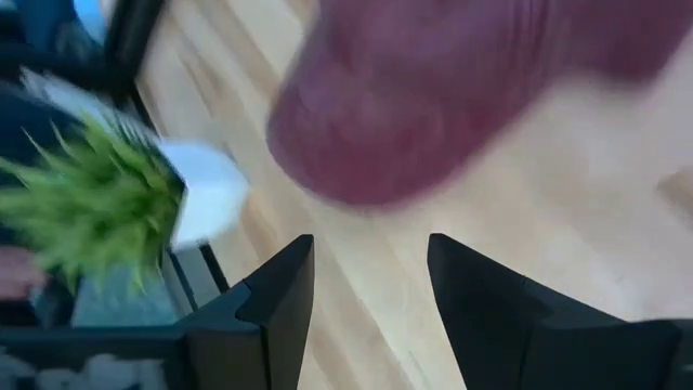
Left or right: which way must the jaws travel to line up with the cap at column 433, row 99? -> right
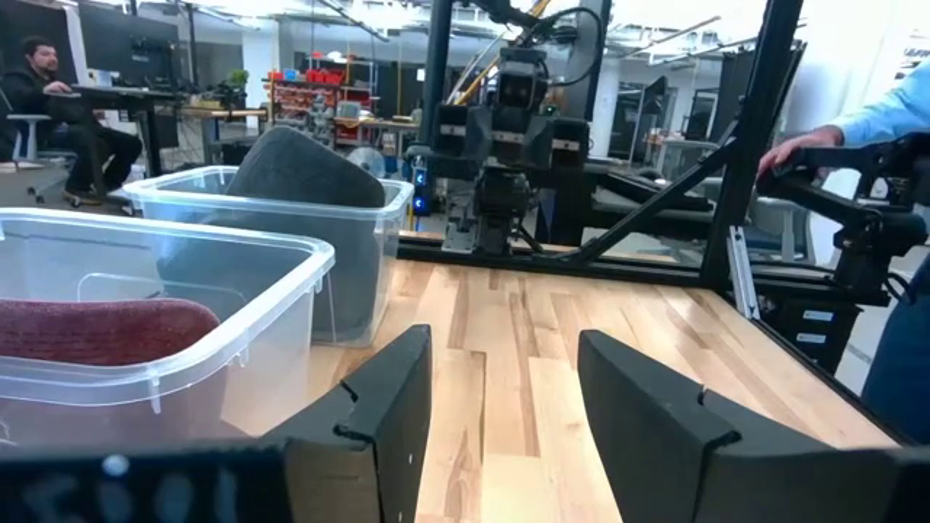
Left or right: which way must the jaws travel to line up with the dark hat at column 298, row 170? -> left
